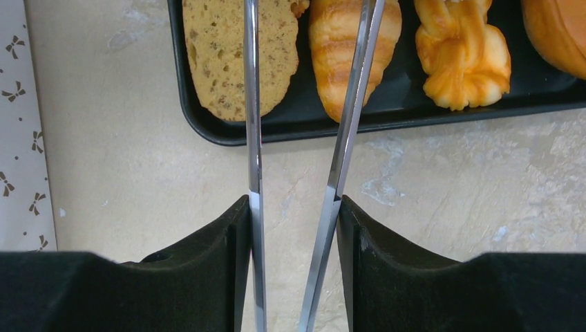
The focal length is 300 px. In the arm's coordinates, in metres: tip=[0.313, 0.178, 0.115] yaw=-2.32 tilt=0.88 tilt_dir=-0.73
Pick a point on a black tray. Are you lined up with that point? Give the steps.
Black tray: pixel (546, 90)
Spot straight below the gripper: (299, 187)
Offset right in the image ≈ 0.206 m
Offset up in the image ≈ 0.080 m
Image right, in the arm's axes = (cos(yaw), sin(yaw)) = (cos(-2.32), sin(-2.32)) = (-0.681, -0.732)
Image up, in the arm's axes = (-sin(yaw), cos(yaw)) = (0.732, -0.681)
Move = offset right · image right + offset up · image up = 0.206 · (-0.681, -0.732) + 0.080 · (0.732, -0.681) = (-0.082, -0.205) m
Target = tip + move = (0.313, 0.178) + (-0.082, -0.205) = (0.231, -0.027) m
Length of the move = √((-0.082)² + (-0.205)²) = 0.221 m
Lined up (within 0.02 m)? 0.221 ≥ 0.02, so no
